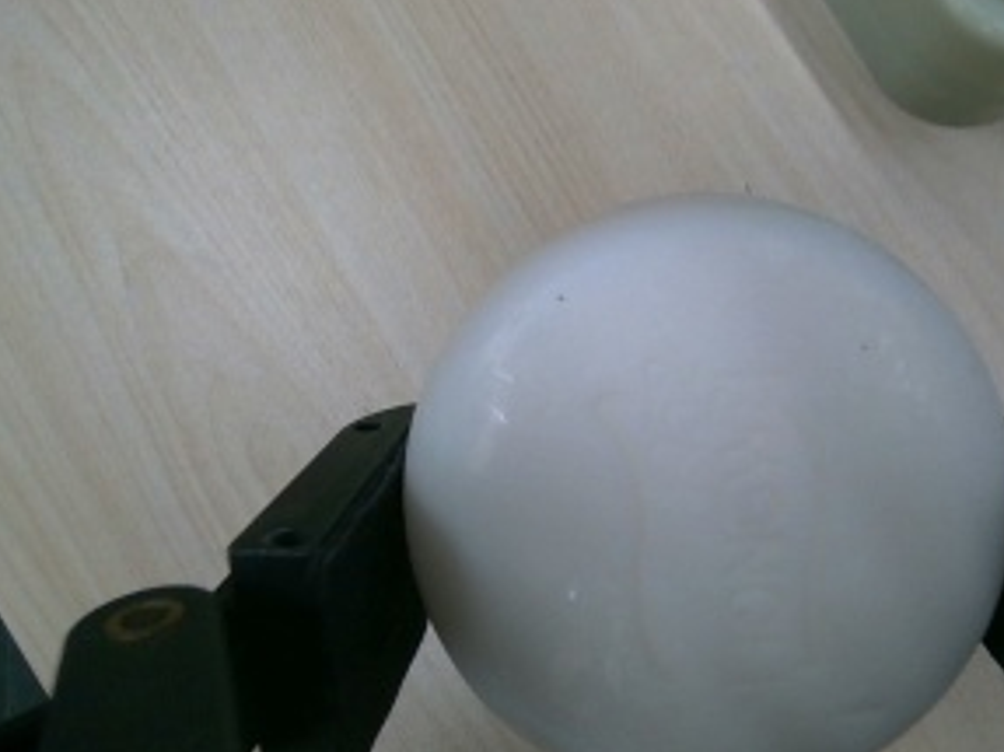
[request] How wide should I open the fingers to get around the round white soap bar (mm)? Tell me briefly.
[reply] Just about 59mm.
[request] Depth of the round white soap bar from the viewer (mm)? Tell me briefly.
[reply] About 70mm.
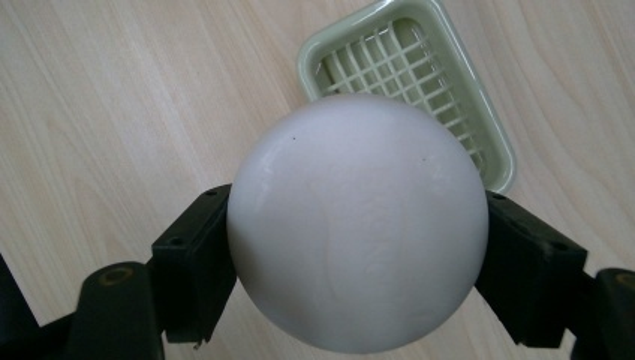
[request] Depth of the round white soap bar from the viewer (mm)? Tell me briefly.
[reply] About 70mm.
